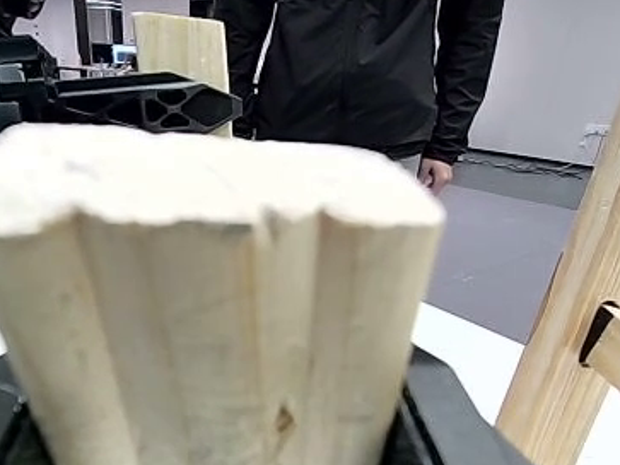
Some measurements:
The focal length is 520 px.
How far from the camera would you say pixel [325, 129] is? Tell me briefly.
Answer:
Roughly 103.4cm from the viewpoint.
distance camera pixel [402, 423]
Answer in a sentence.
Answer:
The camera is 6.5cm from pixel [402, 423].
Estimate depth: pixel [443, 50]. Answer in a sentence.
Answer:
I'd estimate 107.5cm.
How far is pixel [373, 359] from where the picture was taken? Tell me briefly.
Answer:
Close to 6.2cm.
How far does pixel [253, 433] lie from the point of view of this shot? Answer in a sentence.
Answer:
The camera is 6.1cm from pixel [253, 433].
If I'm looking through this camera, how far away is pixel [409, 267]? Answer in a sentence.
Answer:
It's 5.8cm away.
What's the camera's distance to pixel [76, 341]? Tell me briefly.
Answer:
5.3cm.
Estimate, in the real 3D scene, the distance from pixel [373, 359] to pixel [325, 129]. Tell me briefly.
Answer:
approx 99.5cm
